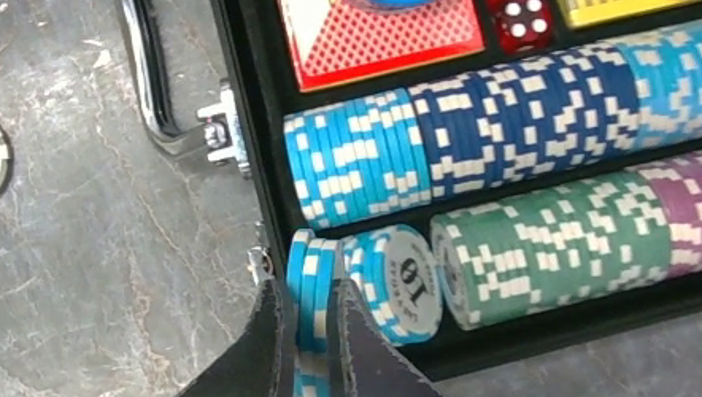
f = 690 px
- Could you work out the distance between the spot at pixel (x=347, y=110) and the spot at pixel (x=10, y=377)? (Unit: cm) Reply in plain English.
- The distance separating the spot at pixel (x=347, y=110) and the spot at pixel (x=10, y=377) is roughly 15.9cm.
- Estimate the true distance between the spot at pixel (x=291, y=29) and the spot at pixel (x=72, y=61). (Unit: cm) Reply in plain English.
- The straight-line distance between the spot at pixel (x=291, y=29) and the spot at pixel (x=72, y=61) is 8.8cm.
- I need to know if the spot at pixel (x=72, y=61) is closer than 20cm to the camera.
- no
